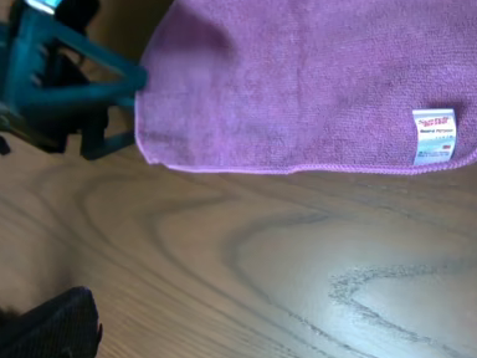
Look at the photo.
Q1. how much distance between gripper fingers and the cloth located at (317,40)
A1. 21.4 cm

